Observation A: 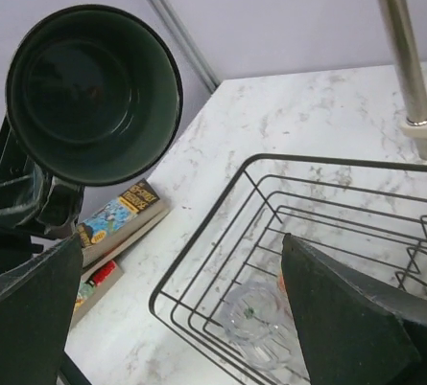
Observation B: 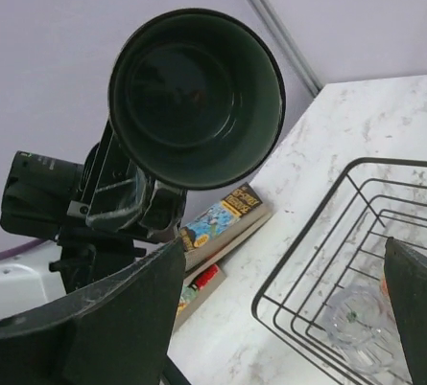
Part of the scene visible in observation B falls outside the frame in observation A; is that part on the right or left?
Left.
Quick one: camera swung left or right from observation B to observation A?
Right.
